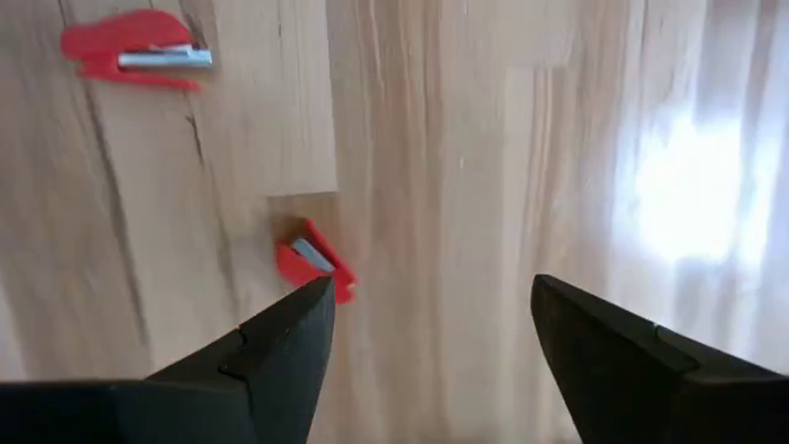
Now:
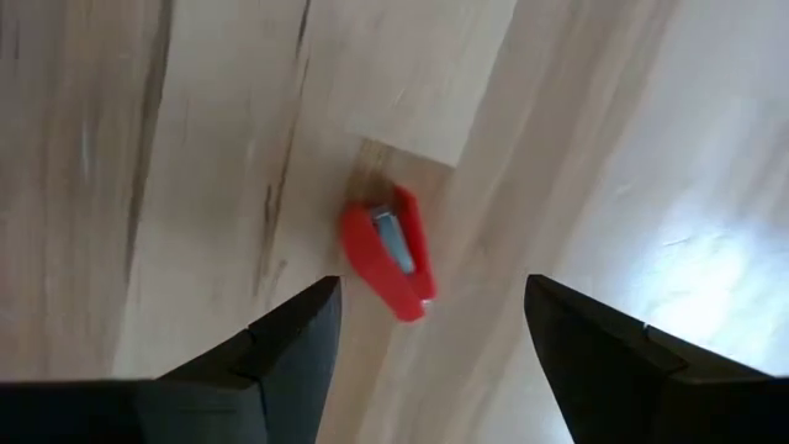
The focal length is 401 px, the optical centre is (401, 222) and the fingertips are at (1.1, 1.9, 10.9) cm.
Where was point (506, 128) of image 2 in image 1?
[359, 153]
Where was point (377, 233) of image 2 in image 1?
[300, 255]
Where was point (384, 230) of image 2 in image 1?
[302, 251]
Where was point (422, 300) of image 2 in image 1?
[347, 286]
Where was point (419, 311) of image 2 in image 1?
[349, 294]
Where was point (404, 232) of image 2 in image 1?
[317, 248]
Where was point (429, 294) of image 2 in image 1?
[350, 281]
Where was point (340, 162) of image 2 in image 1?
[260, 219]
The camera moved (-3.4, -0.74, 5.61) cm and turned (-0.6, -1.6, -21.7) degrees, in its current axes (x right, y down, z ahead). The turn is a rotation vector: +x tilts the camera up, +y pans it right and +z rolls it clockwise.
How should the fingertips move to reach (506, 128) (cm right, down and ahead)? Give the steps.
In image 1: (359, 153)
Lens distortion: small
With the camera's turn undone = (359, 153) rotated by (0.6, 1.6, 21.7) degrees = (399, 140)
Parallax in x = 399 - 506 = -107 px
Pixels from centre = 399 - 401 = -2 px
Depth = (focal length * move right - pixels from centre * move ahead) / parallax = (401 * (-3.4) - (-2) * 5.61) / (-107) = (-1363.4 - (-11.22)) / (-107) = -1352.18 / (-107) = 12.6 cm
Right of the camera = (x - centre x) * depth / focal length = (506 - 401) * 12.6 / 401 = 3.3 cm
Down from the camera = (y - centre y) * depth / focal length = (128 - 222) * 12.6 / 401 = -3.0 cm
Offset = (right, down, depth) - fingertips = (3.3, -3.0, 12.6) - (1.1, 1.9, 10.9) = (2.2, -4.9, 1.7) cm
Between the fingers? no
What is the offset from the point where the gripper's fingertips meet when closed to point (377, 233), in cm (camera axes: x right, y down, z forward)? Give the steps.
In image 1: (300, 255)
Lens distortion: small
With the camera's turn undone = (300, 255) rotated by (0.6, 1.6, 21.7) degrees = (307, 213)
Parallax in x = 307 - 377 = -70 px
Pixels from centre = 307 - 401 = -94 px
Depth = (focal length * move right - pixels from centre * move ahead) / parallax = (401 * (-3.4) - (-94) * 5.61) / (-70) = (-1363.4 - (-527.34)) / (-70) = -836.06 / (-70) = 11.9 cm
Right of the camera = (x - centre x) * depth / focal length = (377 - 401) * 11.9 / 401 = -0.7 cm
Down from the camera = (y - centre y) * depth / focal length = (233 - 222) * 11.9 / 401 = 0.3 cm
Offset = (right, down, depth) - fingertips = (-0.7, 0.3, 11.9) - (1.1, 1.9, 10.9) = (-1.8, -1.6, 1.0) cm
Between the fingers? maybe
